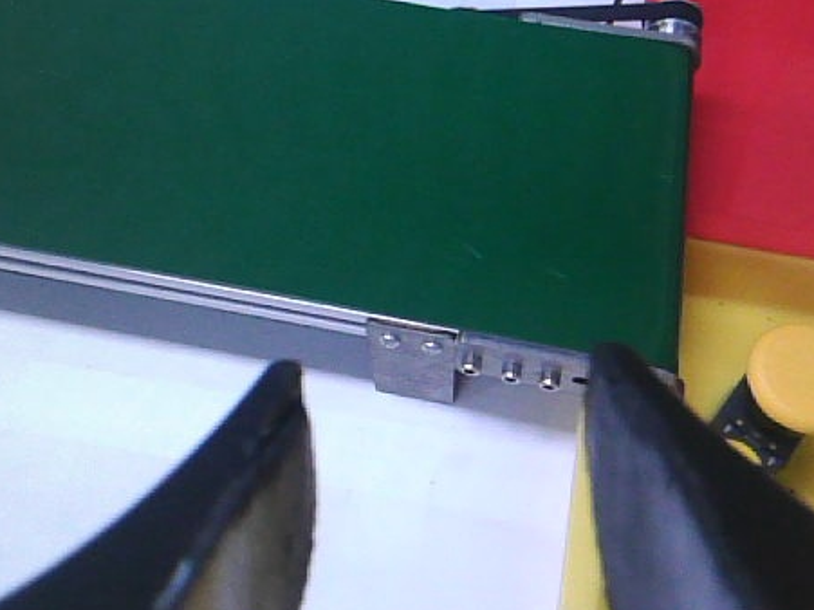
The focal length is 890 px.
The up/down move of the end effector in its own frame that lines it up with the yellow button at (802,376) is 9.7 centimeters down.
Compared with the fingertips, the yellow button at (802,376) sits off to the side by 11.8 centimeters to the right.
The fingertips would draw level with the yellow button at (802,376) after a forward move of 16.2 centimeters.
